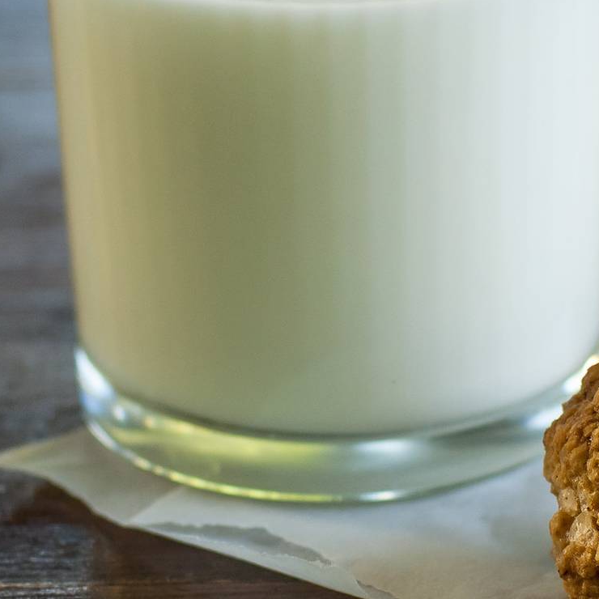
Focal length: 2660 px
Checking: how far is the glass base located at column 314, row 452 from the milk located at column 334, row 151? A rough figure will do. Use a full sentence.
=> A straight line from the glass base located at column 314, row 452 to the milk located at column 334, row 151 would be 0.04 m long.
What's the camera depth reading for the glass base? A rough figure will do. Use a full sentence.
=> The glass base is at a depth of 0.36 m.
